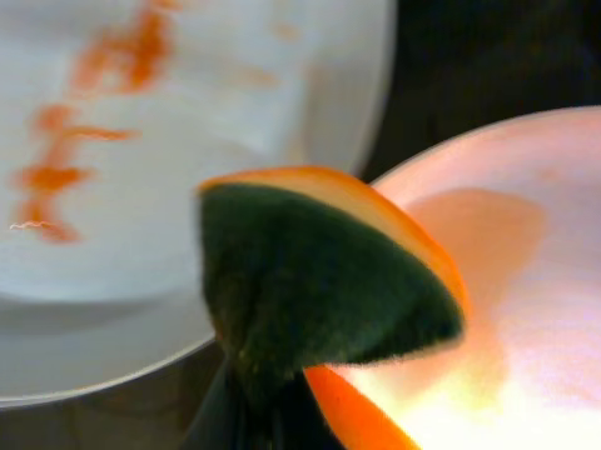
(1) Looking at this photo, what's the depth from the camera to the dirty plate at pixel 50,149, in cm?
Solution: 12.0
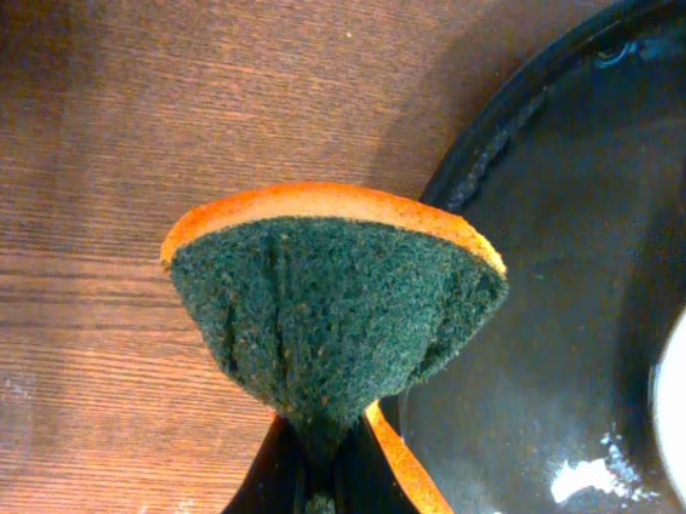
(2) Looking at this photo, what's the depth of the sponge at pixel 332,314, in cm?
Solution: 6.9
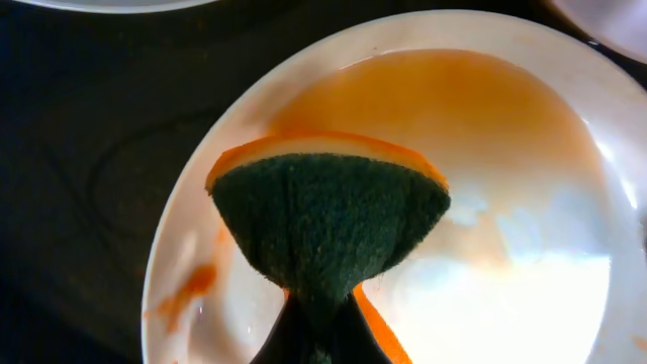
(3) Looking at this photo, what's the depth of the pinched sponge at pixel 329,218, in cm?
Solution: 7.0
